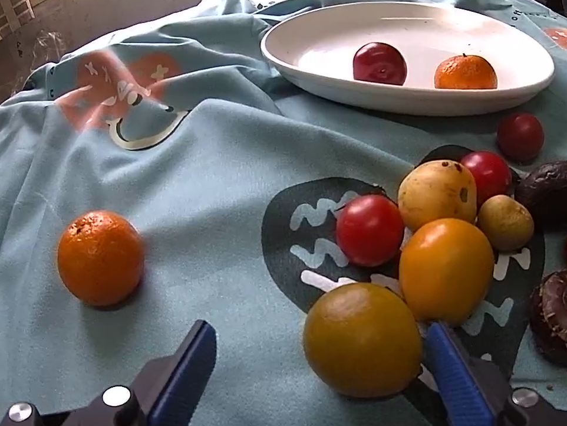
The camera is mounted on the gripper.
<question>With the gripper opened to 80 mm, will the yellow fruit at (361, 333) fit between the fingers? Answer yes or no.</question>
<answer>Yes</answer>
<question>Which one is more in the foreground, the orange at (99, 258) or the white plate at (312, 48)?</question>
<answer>orange</answer>
